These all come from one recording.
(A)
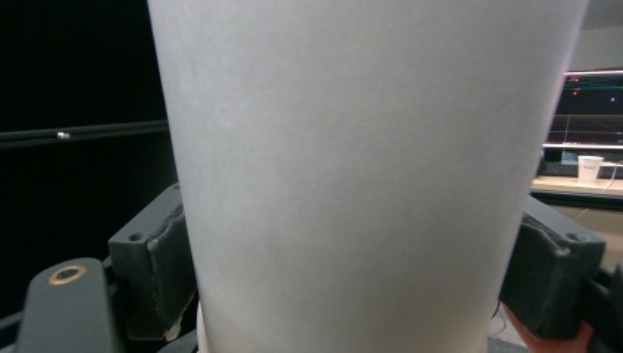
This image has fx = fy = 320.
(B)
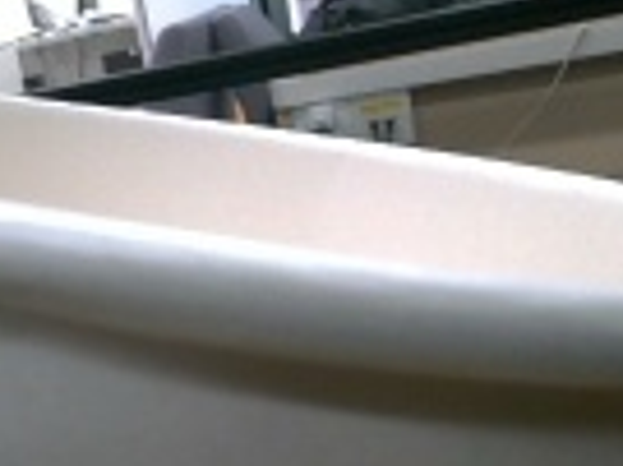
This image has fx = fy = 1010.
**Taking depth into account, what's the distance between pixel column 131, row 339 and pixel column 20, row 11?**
Around 4870 millimeters.

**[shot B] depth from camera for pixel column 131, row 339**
Around 45 millimeters.

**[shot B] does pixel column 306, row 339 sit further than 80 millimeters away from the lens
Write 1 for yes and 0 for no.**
0

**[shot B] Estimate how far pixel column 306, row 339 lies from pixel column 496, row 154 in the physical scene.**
Around 1575 millimeters.

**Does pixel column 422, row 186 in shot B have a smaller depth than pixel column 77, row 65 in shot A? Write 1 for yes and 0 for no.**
1

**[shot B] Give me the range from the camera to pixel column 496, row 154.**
Around 1593 millimeters.

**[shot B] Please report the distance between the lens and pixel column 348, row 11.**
Around 1559 millimeters.

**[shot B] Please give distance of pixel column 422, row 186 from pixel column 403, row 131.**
Around 1473 millimeters.

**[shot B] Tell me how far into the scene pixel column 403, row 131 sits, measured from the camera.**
Around 1577 millimeters.

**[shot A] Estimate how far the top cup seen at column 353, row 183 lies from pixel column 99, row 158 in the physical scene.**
Around 1128 millimeters.

